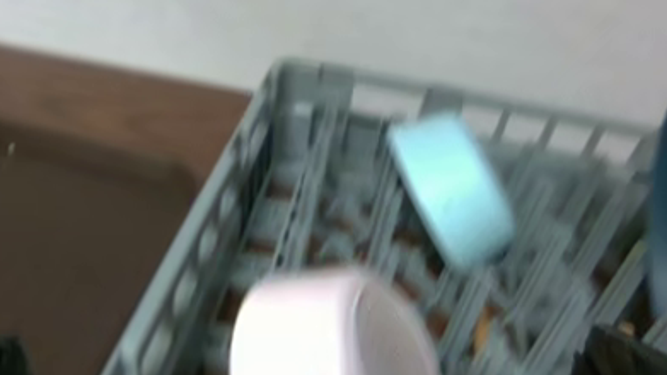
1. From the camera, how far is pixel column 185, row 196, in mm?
456
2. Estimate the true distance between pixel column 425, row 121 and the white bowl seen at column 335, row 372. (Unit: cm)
21.0
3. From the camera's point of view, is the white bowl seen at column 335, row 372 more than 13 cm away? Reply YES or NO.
YES.
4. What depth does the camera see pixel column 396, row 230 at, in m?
0.447
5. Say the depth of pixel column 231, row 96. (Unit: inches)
23.9
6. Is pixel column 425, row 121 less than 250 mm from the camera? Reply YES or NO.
NO.
